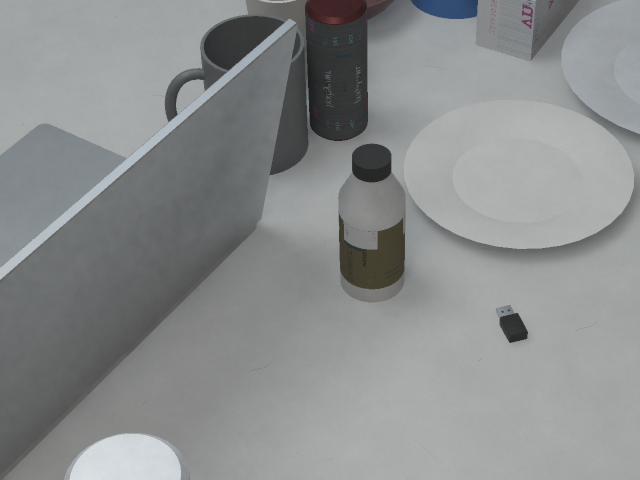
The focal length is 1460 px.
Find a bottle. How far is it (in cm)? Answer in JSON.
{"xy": [372, 227], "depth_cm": 111.5}
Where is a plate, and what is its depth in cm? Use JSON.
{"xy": [519, 174], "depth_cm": 127.3}
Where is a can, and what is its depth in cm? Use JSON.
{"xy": [337, 67], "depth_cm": 125.9}
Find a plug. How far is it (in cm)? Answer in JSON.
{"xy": [511, 324], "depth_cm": 113.6}
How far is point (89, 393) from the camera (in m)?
1.11
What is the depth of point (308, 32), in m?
1.25
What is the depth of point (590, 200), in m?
1.24
